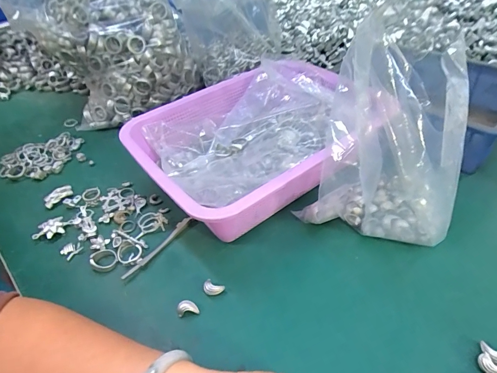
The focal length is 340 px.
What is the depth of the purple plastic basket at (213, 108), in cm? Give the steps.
Edge pixels: (178, 99), (275, 213)
True size ≈ 19.4 cm
Size in the image = √((275 - 178)² + (213 - 99)²) = 150 px
Depth = focal length × true size / size in the image = 340 × 19.4 / 150 = 44.0 cm
